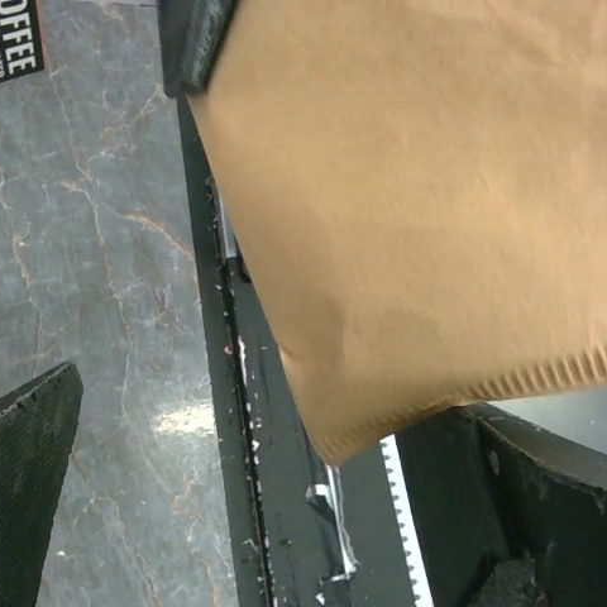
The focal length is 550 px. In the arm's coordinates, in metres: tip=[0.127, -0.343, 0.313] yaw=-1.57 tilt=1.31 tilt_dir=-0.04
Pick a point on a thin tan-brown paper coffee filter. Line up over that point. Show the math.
Thin tan-brown paper coffee filter: pixel (488, 158)
Where the gripper would land: (236, 373)
Gap right in the picture ≈ 0.027 m
Gap up in the picture ≈ 0.013 m
Picture right, in the arm's axes = (cos(yaw), sin(yaw)) = (cos(-1.57), sin(-1.57)) = (0.001, -1.000)
Picture up, in the arm's axes = (-sin(yaw), cos(yaw)) = (1.000, 0.001)
Move = gap right × picture right + gap up × picture up = 0.027 × (0.001, -1.000) + 0.013 × (1.000, 0.001) = (0.013, -0.027) m
Goal = tip + move = (0.127, -0.343) + (0.013, -0.027) = (0.140, -0.370) m
Length of the move = √(0.013² + (-0.027)²) = 0.030 m
Lined up to begin with (within 0.02 m)? 0.030 ≥ 0.02, so no
